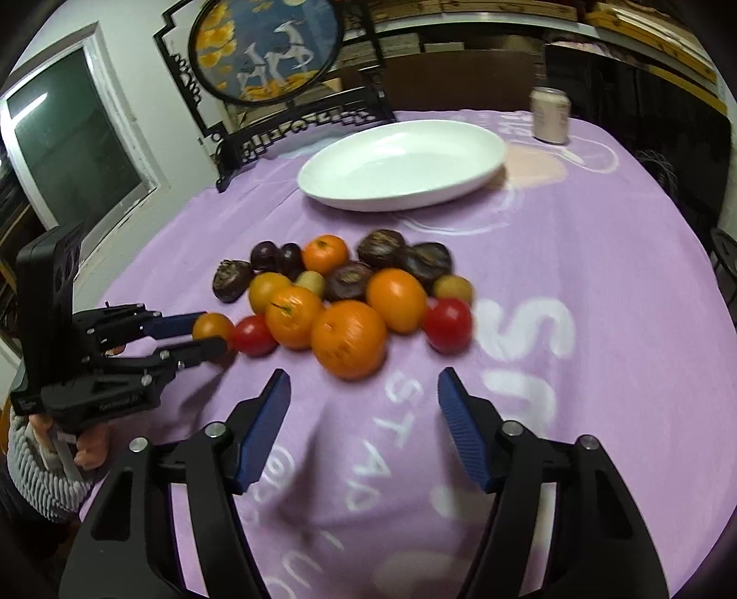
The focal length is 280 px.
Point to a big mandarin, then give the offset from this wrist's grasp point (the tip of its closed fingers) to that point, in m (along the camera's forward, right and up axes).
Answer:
(349,339), offset (0.018, -0.009, 0.017)

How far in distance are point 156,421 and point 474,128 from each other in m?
0.490

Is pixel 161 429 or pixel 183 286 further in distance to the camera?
pixel 183 286

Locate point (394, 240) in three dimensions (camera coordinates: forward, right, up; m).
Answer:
(0.214, 0.023, 0.046)

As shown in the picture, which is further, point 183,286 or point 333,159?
point 333,159

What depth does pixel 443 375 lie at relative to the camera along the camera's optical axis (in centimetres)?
11.4

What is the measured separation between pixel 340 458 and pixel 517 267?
0.575 ft

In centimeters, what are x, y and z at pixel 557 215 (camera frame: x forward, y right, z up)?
(21.1, 18.0, 8.0)

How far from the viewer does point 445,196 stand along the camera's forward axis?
0.764ft

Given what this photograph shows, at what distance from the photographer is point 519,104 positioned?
767 mm

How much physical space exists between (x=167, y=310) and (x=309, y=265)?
0.193 metres

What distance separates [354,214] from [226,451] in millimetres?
259

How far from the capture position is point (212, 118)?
1.126m

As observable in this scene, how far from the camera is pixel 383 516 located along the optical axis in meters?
0.109

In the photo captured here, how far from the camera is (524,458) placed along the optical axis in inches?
2.37

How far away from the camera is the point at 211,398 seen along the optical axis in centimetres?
18.0

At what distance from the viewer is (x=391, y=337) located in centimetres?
18.0
